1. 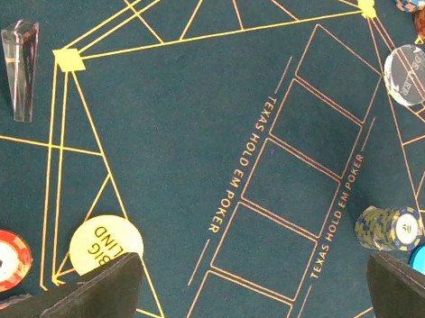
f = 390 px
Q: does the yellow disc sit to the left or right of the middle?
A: left
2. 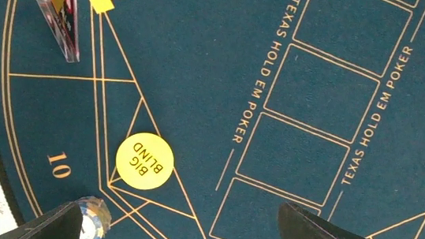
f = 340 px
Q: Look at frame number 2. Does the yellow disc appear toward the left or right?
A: left
